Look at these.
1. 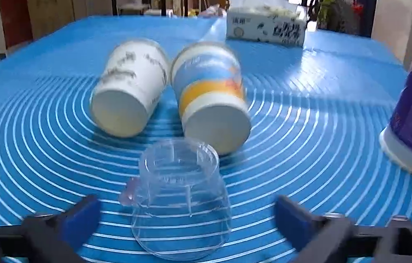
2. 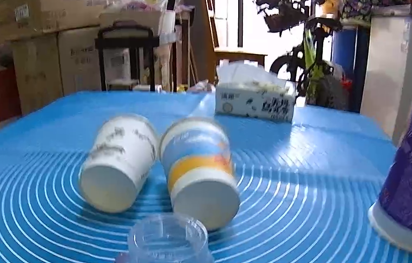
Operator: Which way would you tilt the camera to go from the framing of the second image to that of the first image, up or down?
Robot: Down.
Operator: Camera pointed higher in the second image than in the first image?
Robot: Yes.
